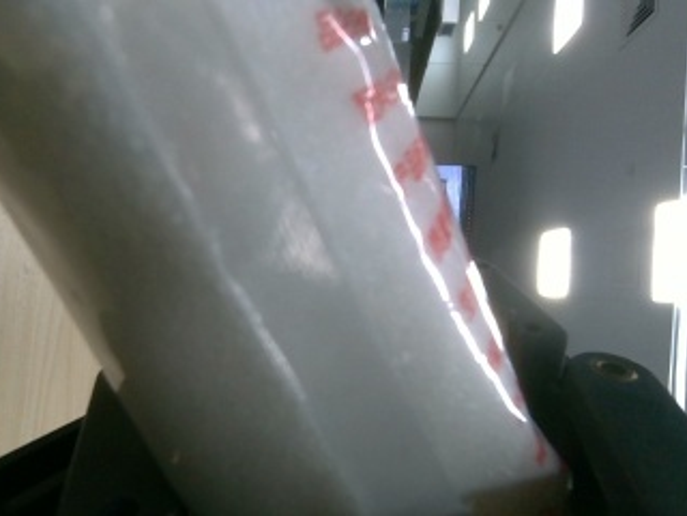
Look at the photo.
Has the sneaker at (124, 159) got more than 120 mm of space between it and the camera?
I can't find the sneaker in this picture.
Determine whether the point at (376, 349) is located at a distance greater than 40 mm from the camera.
Yes
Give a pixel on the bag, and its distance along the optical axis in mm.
(278, 267), 55 mm
